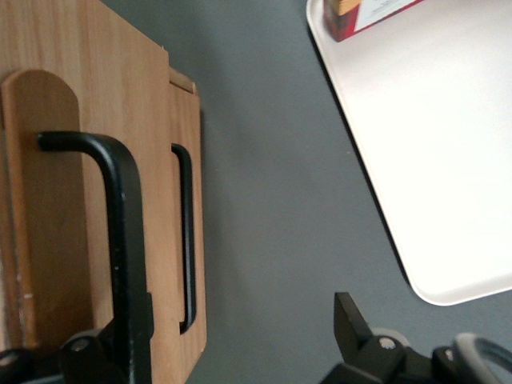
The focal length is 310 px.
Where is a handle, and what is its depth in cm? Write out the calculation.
Position in the image: (182, 154)
Endpoints: (181, 145), (189, 327)
Apparent size = √((189 - 181)² + (327 - 145)²) = 182 px
Physical size ≈ 15.7 cm
Depth = focal length · physical size / apparent size = 310 · 15.7 / 182 = 26.7 cm
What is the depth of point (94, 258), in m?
0.150
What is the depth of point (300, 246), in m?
0.377
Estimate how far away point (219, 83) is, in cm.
36.9
